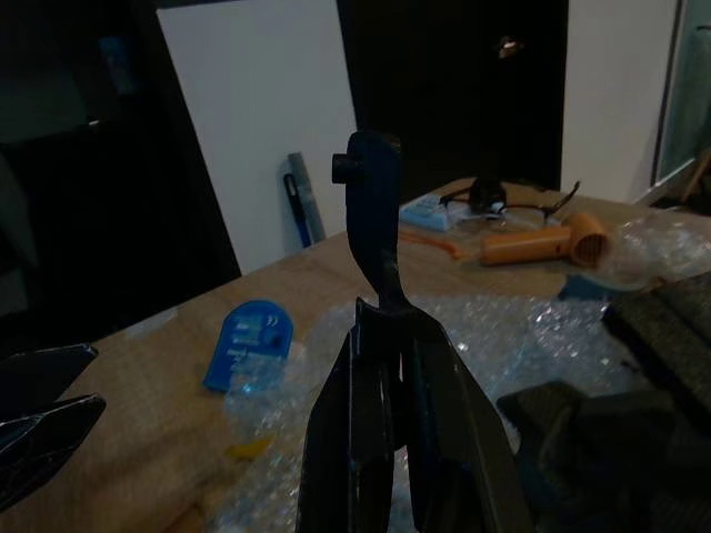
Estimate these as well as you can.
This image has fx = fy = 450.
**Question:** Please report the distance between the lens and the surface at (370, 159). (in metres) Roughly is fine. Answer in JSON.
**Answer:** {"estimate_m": 0.09}

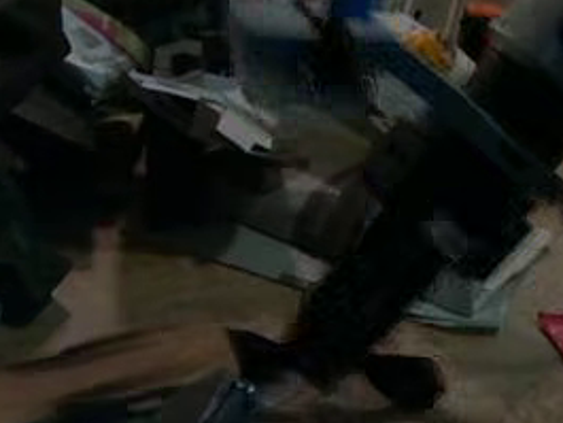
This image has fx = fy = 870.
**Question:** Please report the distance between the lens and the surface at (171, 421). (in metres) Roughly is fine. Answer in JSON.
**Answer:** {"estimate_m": 0.09}

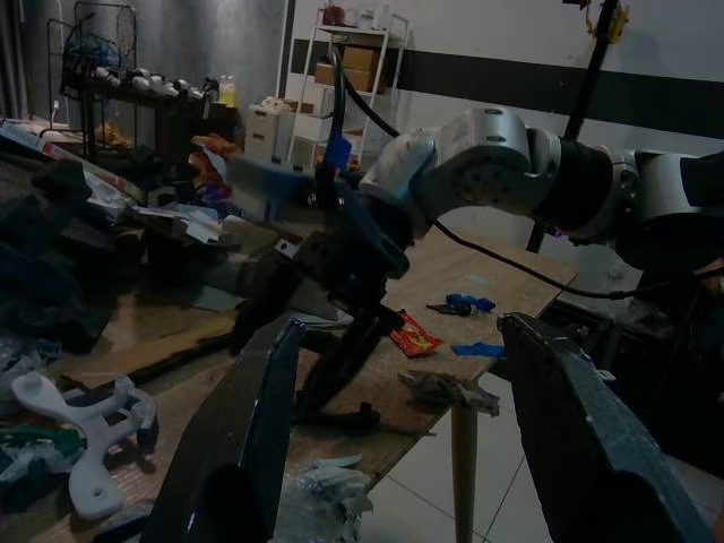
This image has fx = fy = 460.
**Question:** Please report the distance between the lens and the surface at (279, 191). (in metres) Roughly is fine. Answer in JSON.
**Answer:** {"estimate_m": 0.23}

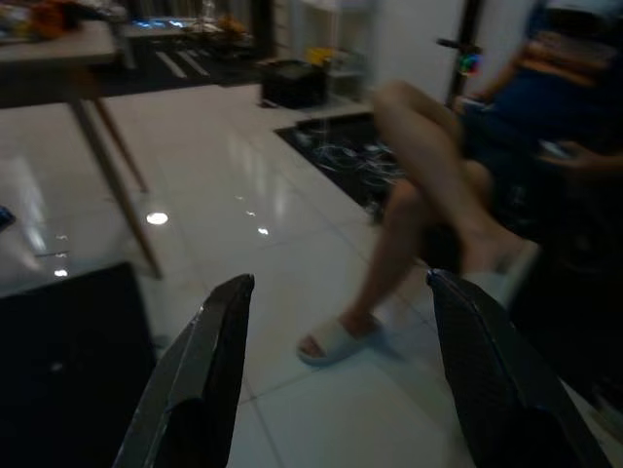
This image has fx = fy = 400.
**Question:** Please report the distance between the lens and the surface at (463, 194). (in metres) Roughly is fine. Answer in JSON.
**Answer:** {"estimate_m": 0.77}

